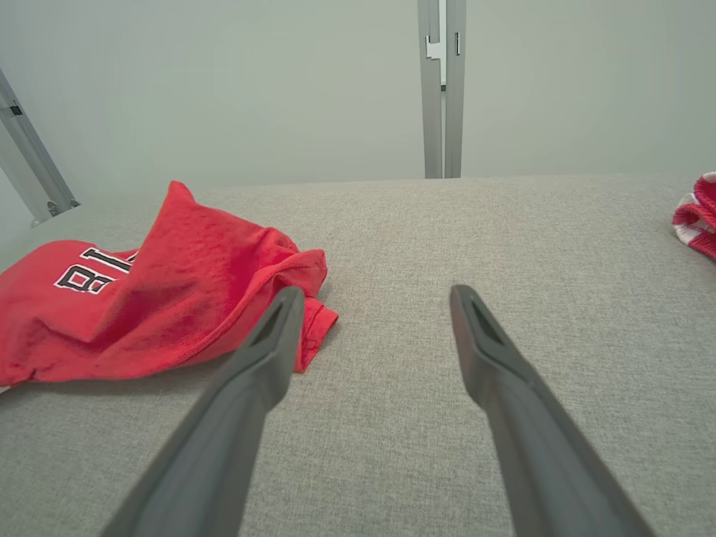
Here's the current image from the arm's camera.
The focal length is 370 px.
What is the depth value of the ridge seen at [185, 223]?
approx. 222 mm
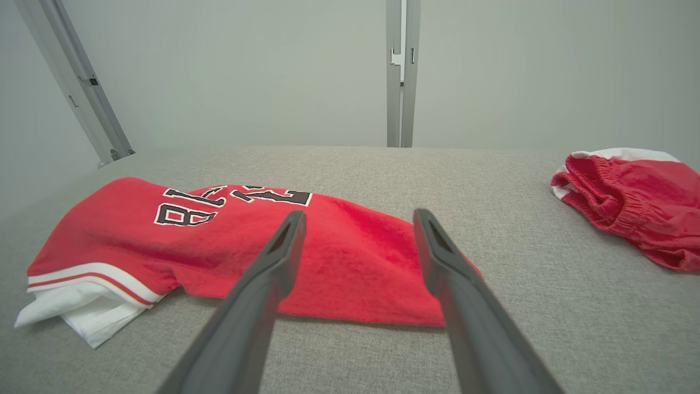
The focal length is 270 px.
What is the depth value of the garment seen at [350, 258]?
approx. 213 mm
